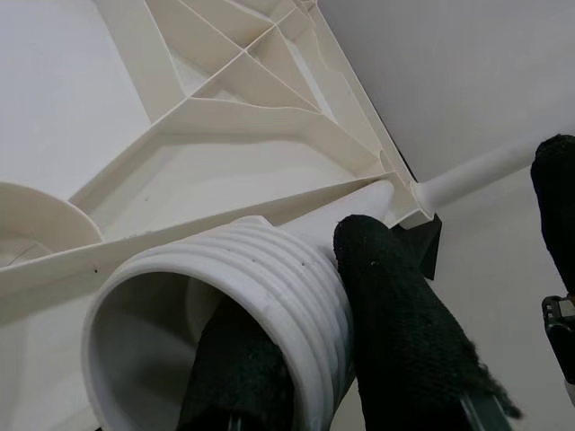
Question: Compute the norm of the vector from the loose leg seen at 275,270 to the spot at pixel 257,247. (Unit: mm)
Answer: I'd say 8 millimetres.

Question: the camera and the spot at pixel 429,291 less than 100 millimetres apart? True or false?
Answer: True

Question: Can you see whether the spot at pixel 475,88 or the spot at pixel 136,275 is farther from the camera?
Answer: The spot at pixel 475,88 is further.

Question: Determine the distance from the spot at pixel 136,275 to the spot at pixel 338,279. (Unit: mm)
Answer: Best guess: 39 millimetres.

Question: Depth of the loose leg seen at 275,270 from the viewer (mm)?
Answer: Roughly 64 millimetres from the viewpoint.

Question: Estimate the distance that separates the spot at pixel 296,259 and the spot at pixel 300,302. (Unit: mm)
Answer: ~11 millimetres

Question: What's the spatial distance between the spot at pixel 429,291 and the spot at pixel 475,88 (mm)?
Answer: They're about 585 millimetres apart.

